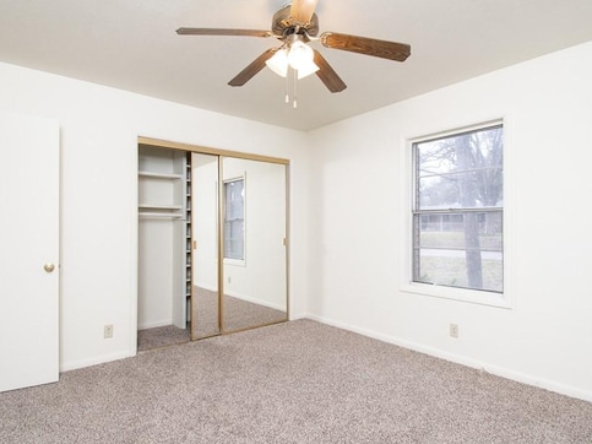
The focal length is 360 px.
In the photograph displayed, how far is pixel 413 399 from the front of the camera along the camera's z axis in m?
2.44

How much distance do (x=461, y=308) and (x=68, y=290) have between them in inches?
130

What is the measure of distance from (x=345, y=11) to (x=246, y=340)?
306 cm

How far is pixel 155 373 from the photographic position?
2.90 meters

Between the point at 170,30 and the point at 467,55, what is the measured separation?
6.75ft

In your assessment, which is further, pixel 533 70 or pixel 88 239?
pixel 88 239

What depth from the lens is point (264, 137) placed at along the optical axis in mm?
4252

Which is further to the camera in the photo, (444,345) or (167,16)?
(444,345)

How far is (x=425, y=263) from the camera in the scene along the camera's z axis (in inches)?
136

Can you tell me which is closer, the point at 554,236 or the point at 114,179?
the point at 554,236

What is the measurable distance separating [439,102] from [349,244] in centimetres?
173

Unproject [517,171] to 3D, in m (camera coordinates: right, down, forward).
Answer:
(1.69, -0.39, 2.70)

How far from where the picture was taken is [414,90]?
3.21m

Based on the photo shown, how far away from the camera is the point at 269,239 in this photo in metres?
4.34

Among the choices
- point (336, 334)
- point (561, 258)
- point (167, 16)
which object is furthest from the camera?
point (336, 334)

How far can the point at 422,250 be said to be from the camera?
349 centimetres

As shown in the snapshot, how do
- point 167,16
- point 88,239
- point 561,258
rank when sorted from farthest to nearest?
point 88,239 → point 561,258 → point 167,16

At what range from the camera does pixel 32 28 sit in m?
2.24

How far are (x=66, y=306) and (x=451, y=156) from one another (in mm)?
3560

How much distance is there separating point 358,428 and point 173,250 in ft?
9.85

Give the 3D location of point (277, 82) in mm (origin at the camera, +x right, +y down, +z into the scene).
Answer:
(-157, -1196, 3046)

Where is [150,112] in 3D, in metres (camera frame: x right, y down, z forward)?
(-1.39, -1.05, 3.41)

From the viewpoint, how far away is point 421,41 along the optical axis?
7.72 ft
